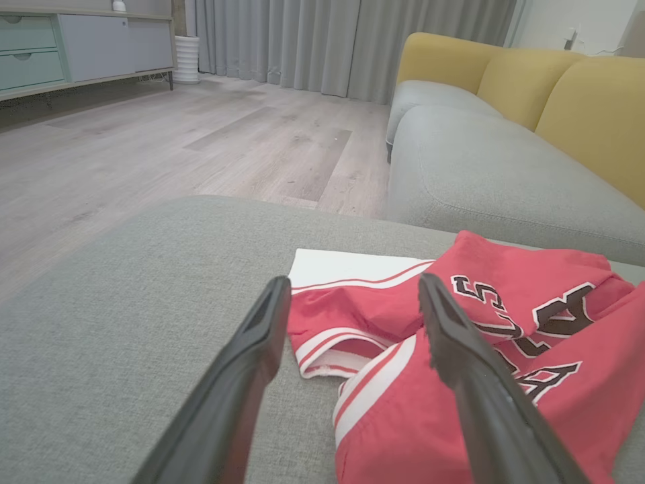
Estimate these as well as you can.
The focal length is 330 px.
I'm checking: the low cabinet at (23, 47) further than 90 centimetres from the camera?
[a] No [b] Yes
b
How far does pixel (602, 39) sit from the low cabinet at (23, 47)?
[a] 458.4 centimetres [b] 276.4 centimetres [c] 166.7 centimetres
b
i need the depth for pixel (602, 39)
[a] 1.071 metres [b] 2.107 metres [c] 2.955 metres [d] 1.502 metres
d
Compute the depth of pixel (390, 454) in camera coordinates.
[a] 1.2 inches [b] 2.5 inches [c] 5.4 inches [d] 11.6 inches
c
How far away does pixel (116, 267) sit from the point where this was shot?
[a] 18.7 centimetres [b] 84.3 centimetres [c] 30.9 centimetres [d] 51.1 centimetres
c
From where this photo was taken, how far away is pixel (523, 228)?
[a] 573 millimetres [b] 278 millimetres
a
